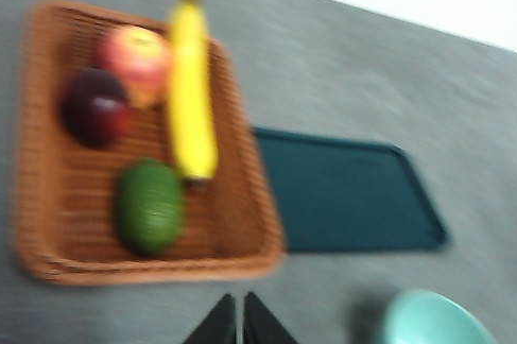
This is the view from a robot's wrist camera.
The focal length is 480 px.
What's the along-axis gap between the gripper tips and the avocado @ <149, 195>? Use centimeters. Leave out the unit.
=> 23.4
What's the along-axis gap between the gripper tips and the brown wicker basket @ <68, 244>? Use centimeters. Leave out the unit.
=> 22.8
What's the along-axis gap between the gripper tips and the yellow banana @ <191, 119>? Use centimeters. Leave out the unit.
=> 33.9
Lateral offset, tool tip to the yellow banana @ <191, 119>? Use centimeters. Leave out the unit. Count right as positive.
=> -4.7
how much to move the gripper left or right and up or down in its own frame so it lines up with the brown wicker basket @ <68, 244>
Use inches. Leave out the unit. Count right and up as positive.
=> (-5.2, -3.8)
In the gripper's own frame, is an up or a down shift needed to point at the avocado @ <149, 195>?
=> down
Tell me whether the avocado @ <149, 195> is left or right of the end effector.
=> left
